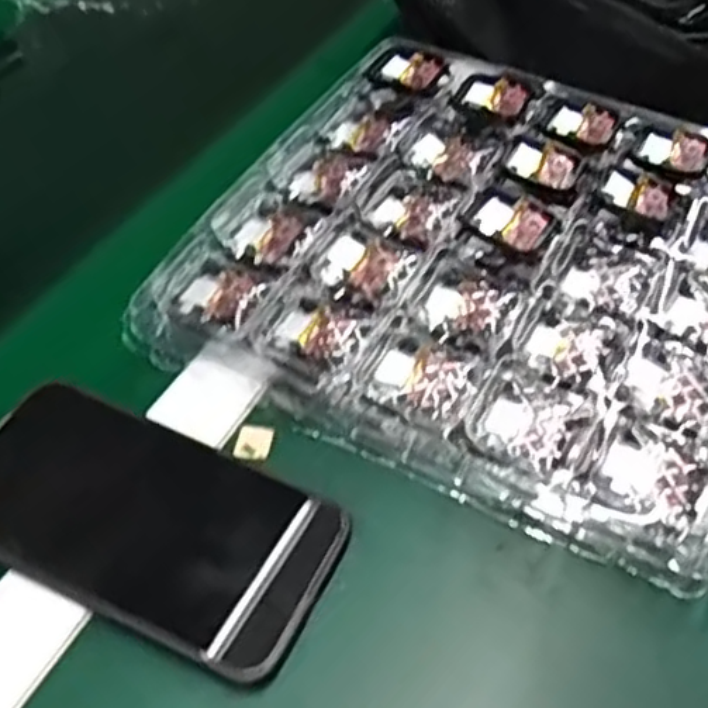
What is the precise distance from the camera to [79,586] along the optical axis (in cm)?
36.8

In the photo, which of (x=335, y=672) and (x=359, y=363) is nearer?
(x=335, y=672)

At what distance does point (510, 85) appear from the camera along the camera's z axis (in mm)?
510

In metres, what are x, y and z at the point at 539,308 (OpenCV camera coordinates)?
(0.092, -0.022, 0.427)

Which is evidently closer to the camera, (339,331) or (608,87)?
(339,331)

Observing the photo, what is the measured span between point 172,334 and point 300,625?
0.488ft

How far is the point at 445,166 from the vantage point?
1.611 feet

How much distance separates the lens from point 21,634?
14.70 inches

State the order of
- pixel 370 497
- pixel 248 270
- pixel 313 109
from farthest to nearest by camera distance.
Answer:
1. pixel 313 109
2. pixel 248 270
3. pixel 370 497

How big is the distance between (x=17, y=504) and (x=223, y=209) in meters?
0.175

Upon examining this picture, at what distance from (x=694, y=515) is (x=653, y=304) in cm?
11.2

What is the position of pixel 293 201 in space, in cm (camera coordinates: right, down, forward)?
(-3.2, -8.3, 47.6)

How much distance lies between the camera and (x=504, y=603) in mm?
366

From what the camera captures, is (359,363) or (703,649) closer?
(703,649)

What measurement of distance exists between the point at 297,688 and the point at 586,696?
0.359 ft

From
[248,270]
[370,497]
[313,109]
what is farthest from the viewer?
[313,109]

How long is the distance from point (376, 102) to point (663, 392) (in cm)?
26.5

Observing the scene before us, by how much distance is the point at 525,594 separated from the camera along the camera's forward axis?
0.366m

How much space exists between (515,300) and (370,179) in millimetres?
116

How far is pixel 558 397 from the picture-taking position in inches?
15.12

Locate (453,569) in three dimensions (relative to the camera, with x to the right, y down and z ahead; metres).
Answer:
(0.043, 0.089, 0.375)

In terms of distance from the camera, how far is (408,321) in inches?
16.07

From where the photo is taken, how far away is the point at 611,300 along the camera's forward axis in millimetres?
418
